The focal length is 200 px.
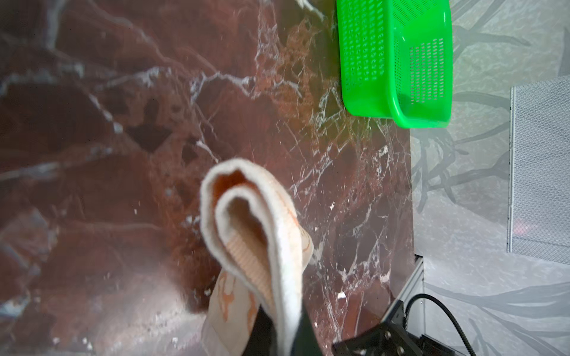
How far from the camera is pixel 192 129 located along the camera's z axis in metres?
0.189

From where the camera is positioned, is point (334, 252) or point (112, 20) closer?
point (112, 20)

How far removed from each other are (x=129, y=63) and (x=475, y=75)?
742mm

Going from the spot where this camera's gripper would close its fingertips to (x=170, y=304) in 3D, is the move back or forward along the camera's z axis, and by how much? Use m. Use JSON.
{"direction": "forward", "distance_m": 0.085}

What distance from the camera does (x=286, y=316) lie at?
67mm

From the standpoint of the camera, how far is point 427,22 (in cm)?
47.5

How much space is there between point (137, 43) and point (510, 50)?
74.9cm

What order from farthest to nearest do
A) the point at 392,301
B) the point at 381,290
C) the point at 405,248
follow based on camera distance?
the point at 405,248 → the point at 392,301 → the point at 381,290

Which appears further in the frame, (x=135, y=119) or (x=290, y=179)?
(x=290, y=179)

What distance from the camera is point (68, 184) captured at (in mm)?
137

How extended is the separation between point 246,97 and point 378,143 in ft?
1.114

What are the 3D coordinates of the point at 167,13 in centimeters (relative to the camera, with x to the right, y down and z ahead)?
(-10.1, -13.3, 17.3)

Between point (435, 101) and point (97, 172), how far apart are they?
0.649 metres

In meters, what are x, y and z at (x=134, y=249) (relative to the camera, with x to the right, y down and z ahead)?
(-0.121, 0.055, 0.161)

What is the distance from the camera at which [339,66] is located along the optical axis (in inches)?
13.52

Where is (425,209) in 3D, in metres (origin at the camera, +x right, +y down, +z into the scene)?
(0.465, 0.100, 0.656)

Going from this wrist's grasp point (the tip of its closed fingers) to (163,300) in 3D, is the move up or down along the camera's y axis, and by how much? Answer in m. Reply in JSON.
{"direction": "down", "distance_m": 0.050}

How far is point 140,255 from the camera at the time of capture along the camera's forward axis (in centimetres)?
16.4

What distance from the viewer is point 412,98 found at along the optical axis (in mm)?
532

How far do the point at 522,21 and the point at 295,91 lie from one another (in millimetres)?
596

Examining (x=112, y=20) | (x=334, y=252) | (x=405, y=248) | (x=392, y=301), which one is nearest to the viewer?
(x=112, y=20)

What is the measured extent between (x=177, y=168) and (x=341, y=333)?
0.387 metres

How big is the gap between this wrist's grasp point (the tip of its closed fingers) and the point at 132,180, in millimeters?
145

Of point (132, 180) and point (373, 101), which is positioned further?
point (373, 101)

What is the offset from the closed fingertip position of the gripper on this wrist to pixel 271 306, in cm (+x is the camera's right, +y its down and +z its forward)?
(-0.4, -0.6, -2.1)

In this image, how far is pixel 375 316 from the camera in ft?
1.493

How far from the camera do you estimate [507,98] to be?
0.491 m
